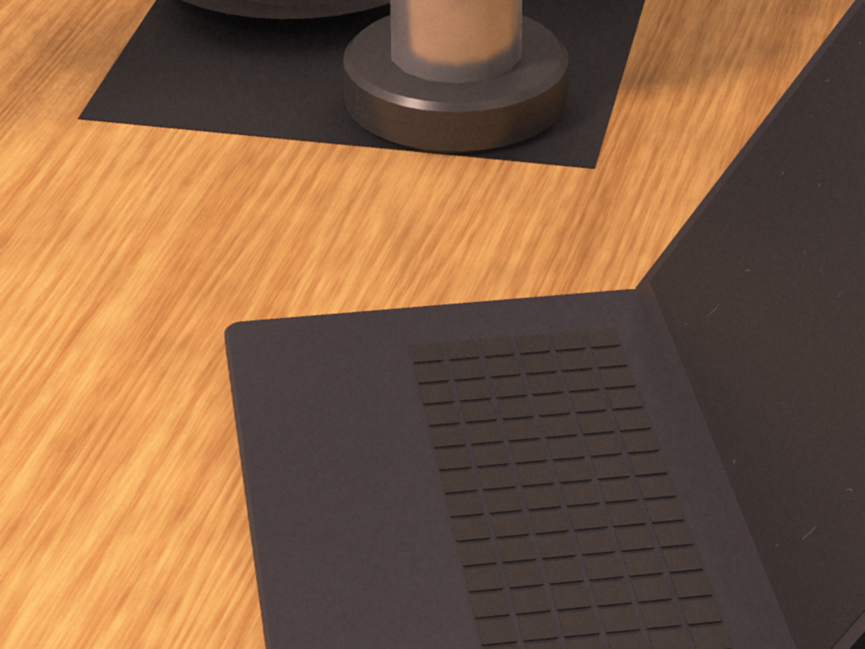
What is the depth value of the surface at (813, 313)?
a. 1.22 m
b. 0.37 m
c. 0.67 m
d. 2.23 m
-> a
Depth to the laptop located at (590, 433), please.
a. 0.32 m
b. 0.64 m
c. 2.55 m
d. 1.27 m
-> d
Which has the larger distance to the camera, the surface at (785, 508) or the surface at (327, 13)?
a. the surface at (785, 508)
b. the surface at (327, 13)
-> b
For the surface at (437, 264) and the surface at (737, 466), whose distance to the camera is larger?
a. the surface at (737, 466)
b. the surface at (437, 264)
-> b
